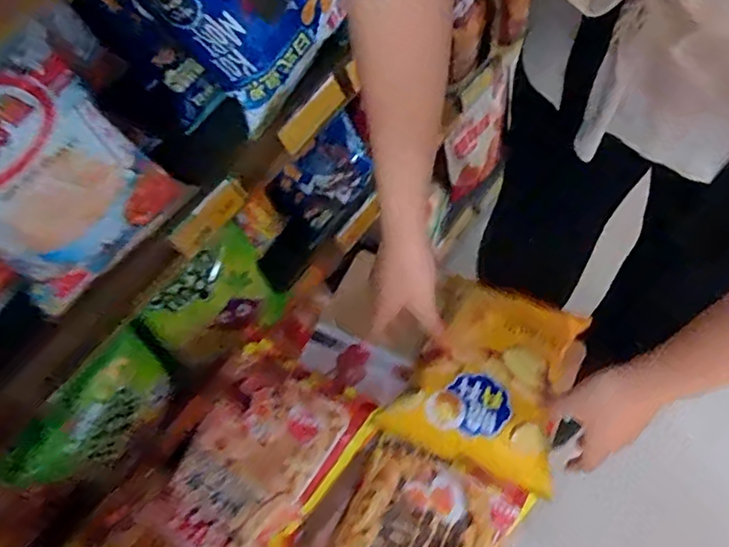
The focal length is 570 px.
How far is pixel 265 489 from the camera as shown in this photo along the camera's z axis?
54.0 centimetres

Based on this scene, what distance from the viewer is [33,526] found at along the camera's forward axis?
0.690m

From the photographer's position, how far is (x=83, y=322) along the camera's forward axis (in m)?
0.547

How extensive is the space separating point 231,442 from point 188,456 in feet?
0.126

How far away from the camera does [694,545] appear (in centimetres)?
169.4

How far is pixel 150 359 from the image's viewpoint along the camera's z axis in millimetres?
644

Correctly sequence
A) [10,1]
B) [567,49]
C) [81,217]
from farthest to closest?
[81,217] > [567,49] > [10,1]

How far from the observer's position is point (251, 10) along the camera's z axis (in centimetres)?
48.4

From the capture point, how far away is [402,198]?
410 mm

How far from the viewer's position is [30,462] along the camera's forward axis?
57.4cm

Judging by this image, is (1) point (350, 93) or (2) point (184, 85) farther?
(1) point (350, 93)

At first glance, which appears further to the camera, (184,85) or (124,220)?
(184,85)

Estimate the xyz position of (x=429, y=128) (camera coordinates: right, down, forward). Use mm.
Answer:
(47, -103, 395)

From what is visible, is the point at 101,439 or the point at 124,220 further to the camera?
the point at 101,439

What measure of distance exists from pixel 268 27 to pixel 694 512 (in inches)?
76.06

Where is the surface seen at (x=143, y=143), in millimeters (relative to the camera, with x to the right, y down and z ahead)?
(-217, -131, 590)

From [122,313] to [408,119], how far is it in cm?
34.3

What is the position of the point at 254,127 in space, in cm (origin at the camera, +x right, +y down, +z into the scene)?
(-10.7, -14.7, 57.7)

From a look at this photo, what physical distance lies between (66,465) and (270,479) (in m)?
0.205

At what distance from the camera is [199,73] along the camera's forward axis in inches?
22.29

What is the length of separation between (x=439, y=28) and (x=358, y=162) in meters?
0.436

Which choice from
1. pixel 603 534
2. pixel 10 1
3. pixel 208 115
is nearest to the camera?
pixel 10 1

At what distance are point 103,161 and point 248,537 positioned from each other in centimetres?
34.3
